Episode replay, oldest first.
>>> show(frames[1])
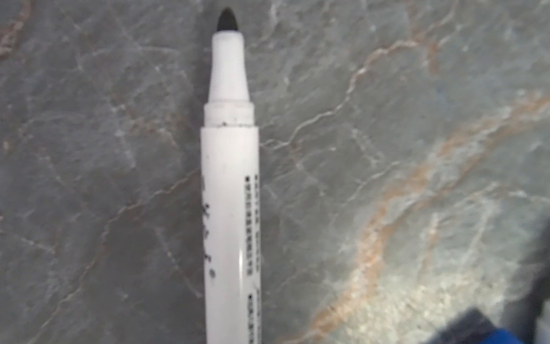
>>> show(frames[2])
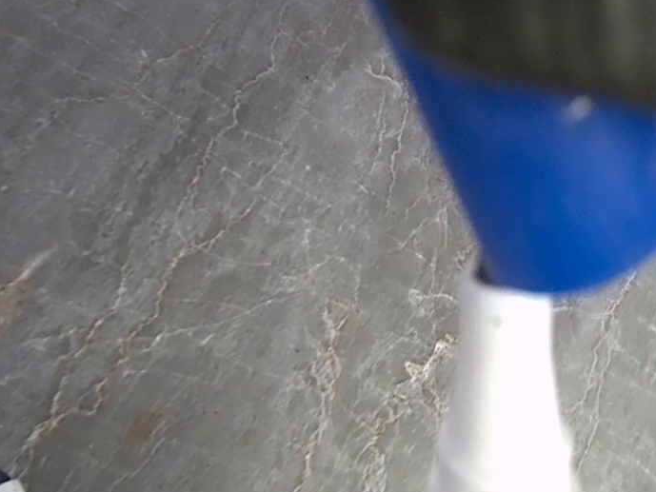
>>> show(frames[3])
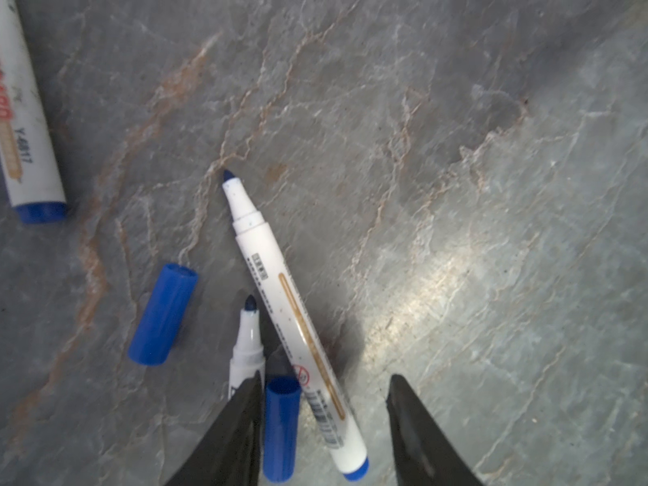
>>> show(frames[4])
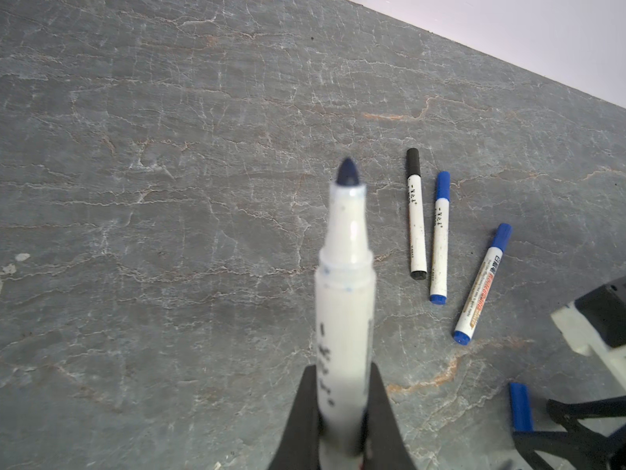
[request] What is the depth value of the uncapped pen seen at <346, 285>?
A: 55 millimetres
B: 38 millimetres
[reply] A
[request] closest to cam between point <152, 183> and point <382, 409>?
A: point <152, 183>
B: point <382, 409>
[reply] B
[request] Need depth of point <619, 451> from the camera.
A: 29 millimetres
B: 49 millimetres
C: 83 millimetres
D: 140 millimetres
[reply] D
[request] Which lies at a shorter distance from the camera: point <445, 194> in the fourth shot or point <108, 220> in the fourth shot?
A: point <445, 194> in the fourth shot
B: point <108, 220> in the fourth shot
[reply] B
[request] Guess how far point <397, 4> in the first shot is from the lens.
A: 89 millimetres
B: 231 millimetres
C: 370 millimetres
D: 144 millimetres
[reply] A
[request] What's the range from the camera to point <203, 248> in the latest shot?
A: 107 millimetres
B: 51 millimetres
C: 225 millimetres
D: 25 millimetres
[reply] C
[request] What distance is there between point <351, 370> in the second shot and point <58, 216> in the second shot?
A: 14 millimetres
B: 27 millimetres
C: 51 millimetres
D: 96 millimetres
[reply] D
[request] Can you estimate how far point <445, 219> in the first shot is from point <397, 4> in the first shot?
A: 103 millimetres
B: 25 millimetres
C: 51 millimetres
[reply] C
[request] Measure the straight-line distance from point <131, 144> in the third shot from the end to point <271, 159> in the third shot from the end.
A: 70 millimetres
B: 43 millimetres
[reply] B
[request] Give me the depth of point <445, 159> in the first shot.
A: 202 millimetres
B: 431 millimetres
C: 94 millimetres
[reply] C
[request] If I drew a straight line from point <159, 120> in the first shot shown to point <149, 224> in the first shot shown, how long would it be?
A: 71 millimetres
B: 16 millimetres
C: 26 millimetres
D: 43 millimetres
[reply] C
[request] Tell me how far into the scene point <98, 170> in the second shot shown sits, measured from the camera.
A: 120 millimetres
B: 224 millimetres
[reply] B
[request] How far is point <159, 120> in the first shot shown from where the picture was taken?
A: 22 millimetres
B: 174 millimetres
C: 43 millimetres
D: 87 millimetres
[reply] D
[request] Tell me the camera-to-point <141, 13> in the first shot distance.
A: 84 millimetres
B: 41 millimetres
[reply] A
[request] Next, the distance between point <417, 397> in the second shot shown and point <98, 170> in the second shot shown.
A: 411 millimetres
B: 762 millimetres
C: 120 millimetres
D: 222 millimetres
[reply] C
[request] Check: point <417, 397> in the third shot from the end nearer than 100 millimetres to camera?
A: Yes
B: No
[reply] B
